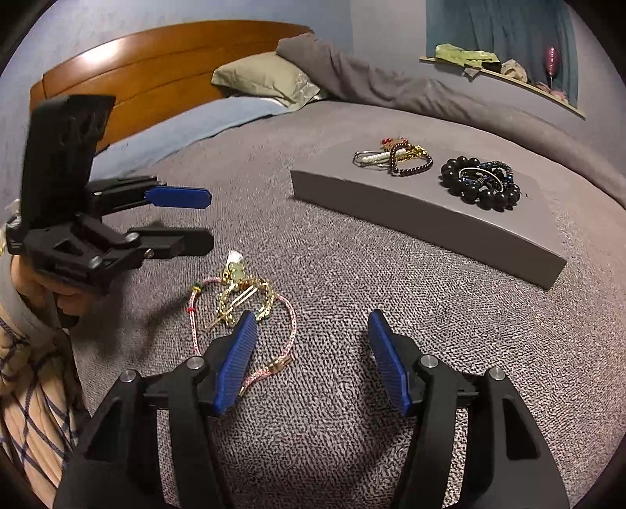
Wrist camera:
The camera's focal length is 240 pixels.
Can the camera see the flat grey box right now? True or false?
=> true
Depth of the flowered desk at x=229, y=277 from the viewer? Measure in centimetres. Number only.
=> no flowered desk visible
